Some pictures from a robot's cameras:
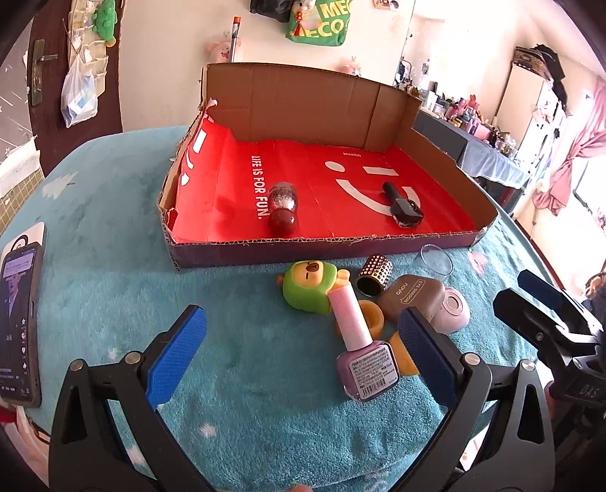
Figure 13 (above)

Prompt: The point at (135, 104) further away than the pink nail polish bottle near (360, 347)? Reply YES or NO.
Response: YES

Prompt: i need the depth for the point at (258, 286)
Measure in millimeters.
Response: 178

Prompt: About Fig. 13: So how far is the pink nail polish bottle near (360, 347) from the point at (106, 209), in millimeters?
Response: 295

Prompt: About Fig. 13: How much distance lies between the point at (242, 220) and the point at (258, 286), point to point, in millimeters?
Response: 75

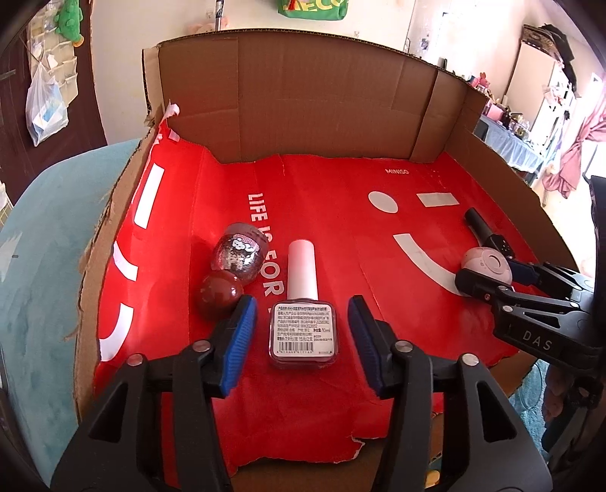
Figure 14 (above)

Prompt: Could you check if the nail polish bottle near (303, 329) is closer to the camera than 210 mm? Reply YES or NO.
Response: YES

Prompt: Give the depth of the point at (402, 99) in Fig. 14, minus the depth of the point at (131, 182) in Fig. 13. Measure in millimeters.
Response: -40

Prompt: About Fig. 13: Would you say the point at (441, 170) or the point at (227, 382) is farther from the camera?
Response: point at (441, 170)

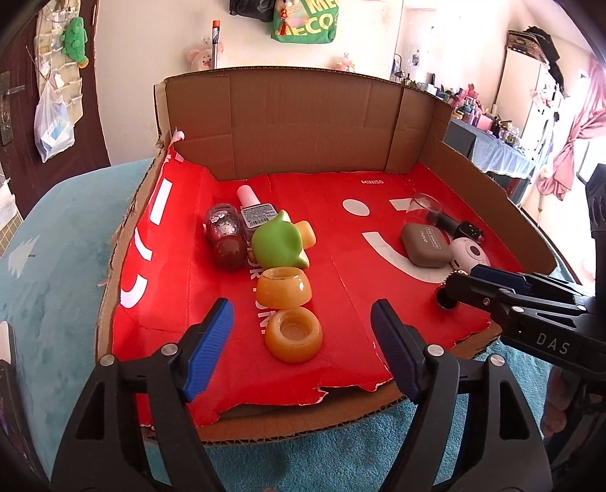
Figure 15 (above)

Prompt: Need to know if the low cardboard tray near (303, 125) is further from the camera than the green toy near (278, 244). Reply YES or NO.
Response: YES

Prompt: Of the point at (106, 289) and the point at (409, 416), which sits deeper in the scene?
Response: point at (409, 416)

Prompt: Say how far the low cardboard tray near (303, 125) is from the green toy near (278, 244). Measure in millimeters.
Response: 163

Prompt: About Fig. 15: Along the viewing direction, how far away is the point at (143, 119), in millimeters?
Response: 939

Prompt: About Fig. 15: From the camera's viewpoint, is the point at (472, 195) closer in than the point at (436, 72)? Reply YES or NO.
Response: YES

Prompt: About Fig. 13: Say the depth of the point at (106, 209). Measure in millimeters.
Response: 204

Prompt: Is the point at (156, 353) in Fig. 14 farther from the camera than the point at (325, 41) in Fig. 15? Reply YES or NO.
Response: NO

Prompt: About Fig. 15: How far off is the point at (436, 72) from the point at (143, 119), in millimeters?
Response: 1935

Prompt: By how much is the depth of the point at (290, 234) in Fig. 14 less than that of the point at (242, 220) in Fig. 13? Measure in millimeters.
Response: 51

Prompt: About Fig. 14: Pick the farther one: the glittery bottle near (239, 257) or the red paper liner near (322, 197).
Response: red paper liner

